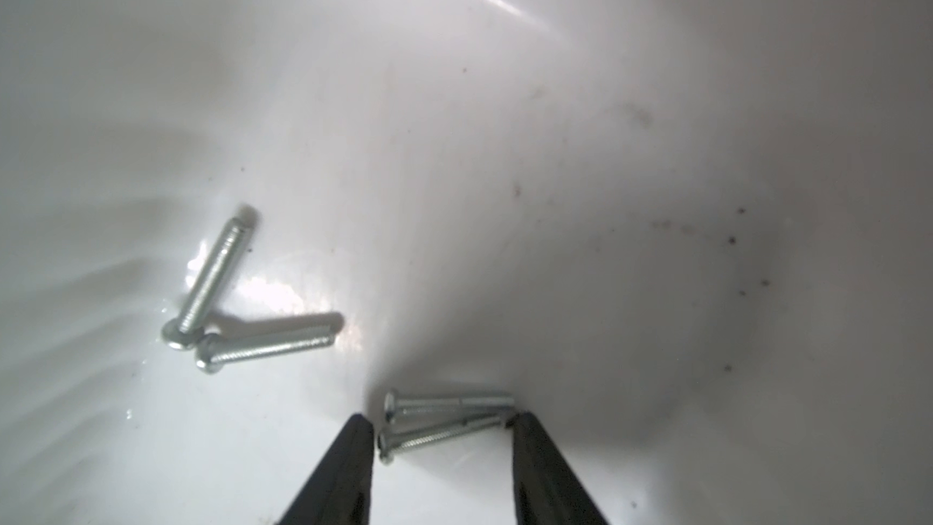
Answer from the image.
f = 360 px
[request] With depth held fixed, what translation aligns the gripper with the thin grey metal screw at (184, 331)? Tell me briefly.
[reply] Approximately 6 cm left and 2 cm up.
[request] From the tips of the fingers, how far forward along the approach axis is the thin grey metal screw at (184, 331)? Tell me briefly.
[reply] 1 cm.
